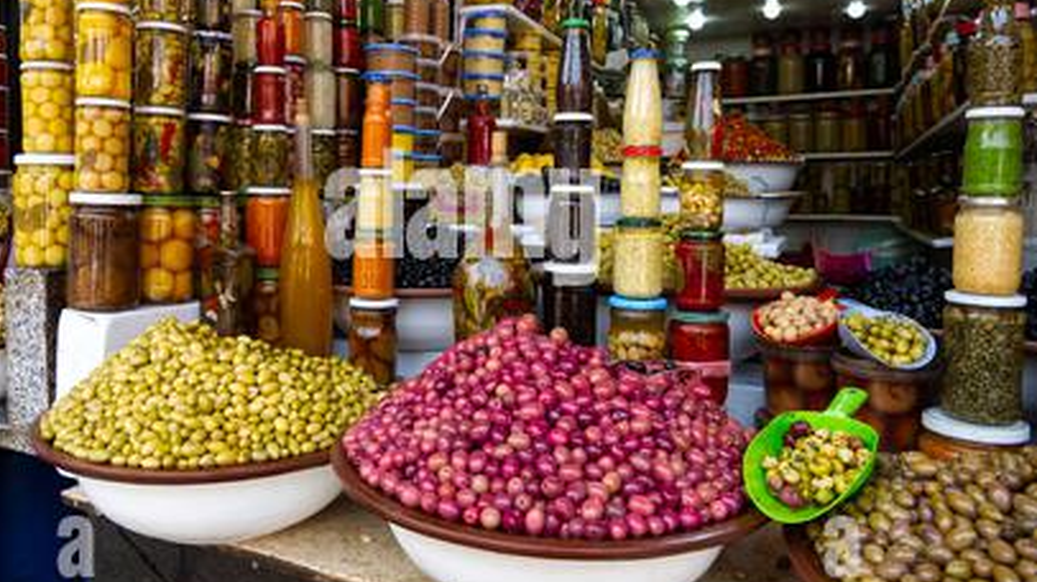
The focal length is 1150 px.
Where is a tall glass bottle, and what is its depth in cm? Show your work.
Location: (305, 259)
Endpoints: (302, 113), (307, 353)
Span in the image = √((307 − 302)² + (353 − 113)²) = 240 px
True span ≈ 36.1 cm
Depth = focal length × true span / span in the image = 1150 × 36.1 / 240 = 173.0 cm
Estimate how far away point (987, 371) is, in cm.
135.0
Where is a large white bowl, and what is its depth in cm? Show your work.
Location: (205, 496)
Endpoints: (39, 455), (330, 501)
Span in the image = √((330 − 39)² + (501 − 455)²) = 295 px
True span ≈ 32.8 cm
Depth = focal length × true span / span in the image = 1150 × 32.8 / 295 = 127.9 cm
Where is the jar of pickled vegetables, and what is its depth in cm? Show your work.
Location: (984, 358)
Endpoints: (982, 297), (987, 425)
Span in the image = √((987 − 982)² + (425 − 297)²) = 128 px
True span ≈ 15.0 cm
Depth = focal length × true span / span in the image = 1150 × 15.0 / 128 = 134.8 cm
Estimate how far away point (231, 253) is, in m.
1.679
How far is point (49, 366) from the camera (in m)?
1.663
